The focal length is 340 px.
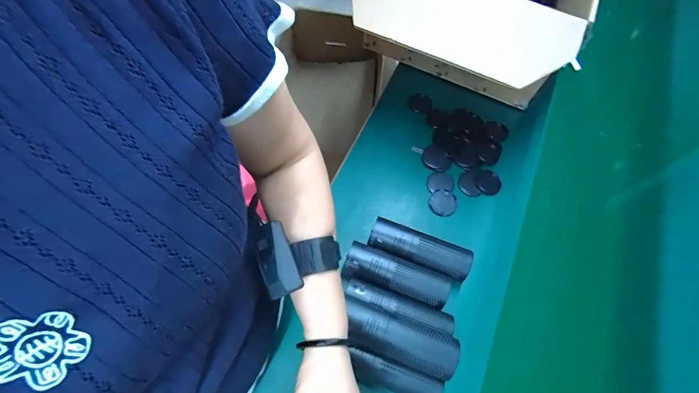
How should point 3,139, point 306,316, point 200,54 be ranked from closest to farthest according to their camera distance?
point 3,139, point 200,54, point 306,316

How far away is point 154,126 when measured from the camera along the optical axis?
0.17m

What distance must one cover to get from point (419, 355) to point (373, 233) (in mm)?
192

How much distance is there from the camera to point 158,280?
0.18m

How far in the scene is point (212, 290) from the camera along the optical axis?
0.20m

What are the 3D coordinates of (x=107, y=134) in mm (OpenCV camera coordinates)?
(-111, -28, 157)

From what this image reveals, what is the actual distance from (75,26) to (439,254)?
49.7 cm

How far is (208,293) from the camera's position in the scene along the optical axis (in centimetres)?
20.1

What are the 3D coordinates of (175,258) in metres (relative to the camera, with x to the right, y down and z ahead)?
(-0.092, 0.033, 0.180)

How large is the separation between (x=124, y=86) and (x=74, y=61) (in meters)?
0.02

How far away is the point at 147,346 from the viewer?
18.1cm

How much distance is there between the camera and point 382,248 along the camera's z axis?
54.5 cm

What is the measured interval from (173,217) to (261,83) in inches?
4.83

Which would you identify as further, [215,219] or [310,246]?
[310,246]

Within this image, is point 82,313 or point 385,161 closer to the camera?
point 82,313

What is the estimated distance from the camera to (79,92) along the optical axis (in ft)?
0.49

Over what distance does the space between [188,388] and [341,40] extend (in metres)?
1.47

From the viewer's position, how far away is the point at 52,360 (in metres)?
0.16

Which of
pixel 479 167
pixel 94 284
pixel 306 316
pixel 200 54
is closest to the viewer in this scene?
pixel 94 284

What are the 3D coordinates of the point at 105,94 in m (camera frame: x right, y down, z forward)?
(-0.111, -0.046, 0.155)

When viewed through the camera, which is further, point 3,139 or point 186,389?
point 186,389

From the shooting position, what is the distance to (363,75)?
57.39 inches
